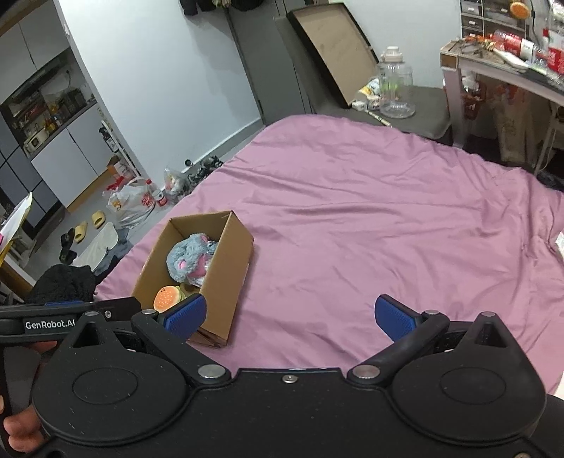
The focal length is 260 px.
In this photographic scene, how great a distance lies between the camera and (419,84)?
835mm

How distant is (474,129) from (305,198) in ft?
2.561

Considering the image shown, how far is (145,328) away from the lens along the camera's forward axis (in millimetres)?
72

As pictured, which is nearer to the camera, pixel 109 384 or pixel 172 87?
pixel 109 384

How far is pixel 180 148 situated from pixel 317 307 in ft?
4.594

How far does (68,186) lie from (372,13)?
2644 millimetres

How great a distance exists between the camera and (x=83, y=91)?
165.8 cm

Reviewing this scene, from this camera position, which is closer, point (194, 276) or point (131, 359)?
point (131, 359)

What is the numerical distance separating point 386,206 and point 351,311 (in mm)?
197

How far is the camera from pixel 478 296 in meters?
0.289

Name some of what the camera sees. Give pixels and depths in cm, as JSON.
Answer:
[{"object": "open cardboard box", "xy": [229, 268], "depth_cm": 36.9}, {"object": "grey plush", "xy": [185, 259], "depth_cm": 41.6}, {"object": "burger plush", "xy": [167, 298], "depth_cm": 36.7}]

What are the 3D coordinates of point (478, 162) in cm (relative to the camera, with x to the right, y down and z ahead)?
(39.4, -14.6, 43.1)

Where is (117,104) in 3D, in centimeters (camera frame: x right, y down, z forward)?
(-88.5, -66.0, 103.0)

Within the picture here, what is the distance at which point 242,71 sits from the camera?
4.792ft

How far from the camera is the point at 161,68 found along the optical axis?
110.2 cm

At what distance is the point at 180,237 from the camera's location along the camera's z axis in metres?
0.469

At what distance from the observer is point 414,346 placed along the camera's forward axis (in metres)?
0.066

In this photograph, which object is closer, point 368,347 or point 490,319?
point 490,319
